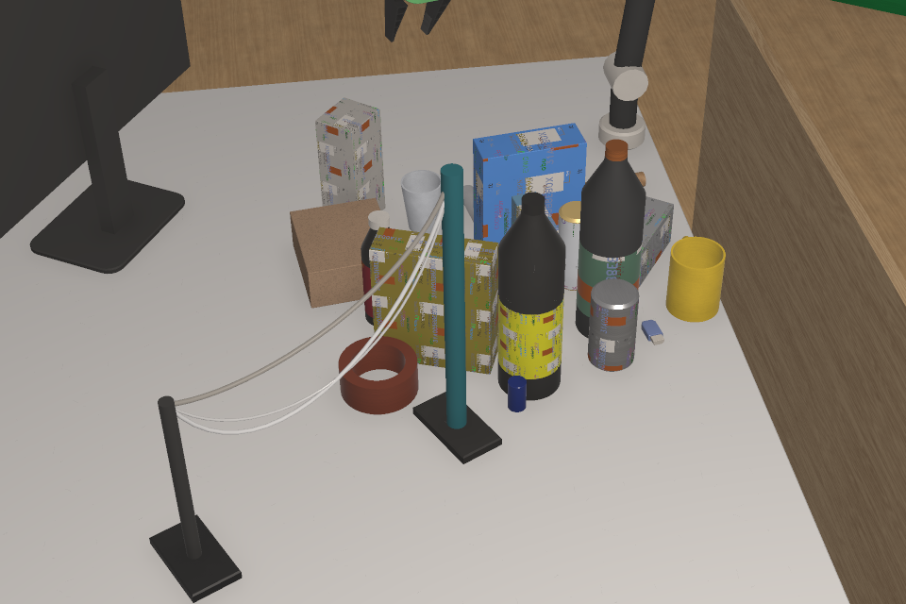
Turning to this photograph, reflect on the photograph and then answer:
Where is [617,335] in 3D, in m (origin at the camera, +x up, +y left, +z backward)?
(-0.046, -0.227, -2.077)

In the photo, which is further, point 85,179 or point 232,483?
point 85,179

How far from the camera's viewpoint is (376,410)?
2.060 metres

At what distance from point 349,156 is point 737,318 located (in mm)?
906

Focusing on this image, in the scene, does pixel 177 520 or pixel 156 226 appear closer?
pixel 177 520

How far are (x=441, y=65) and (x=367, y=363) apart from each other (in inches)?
84.30

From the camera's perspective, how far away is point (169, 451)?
1734 millimetres

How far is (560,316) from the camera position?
6.610 ft

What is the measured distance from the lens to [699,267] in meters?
2.233

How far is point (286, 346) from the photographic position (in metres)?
2.178

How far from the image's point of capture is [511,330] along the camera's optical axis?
2.013 metres

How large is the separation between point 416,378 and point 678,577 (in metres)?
0.466

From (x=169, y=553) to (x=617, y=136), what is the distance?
1.092m

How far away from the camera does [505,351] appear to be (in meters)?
2.047

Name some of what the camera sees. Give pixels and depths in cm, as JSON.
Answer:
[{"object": "bottle", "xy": [531, 300], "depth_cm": 196.8}]

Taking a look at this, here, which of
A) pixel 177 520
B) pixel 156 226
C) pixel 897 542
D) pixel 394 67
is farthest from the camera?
pixel 394 67

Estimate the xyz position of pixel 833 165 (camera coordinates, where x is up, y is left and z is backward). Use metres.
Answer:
(0.206, -0.575, -2.273)

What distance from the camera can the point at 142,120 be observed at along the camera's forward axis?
264.9 cm
